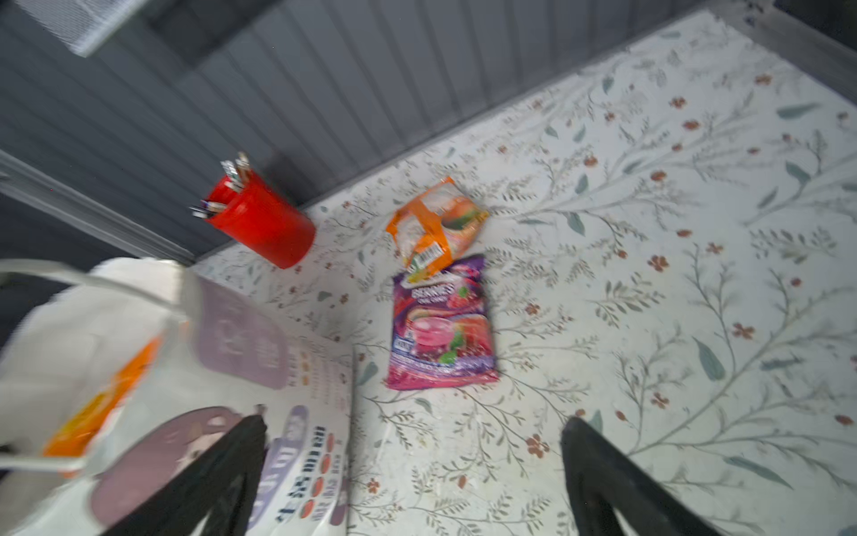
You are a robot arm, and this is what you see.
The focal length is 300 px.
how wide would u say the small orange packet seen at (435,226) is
0.122 m
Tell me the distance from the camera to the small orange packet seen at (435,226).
0.393 m
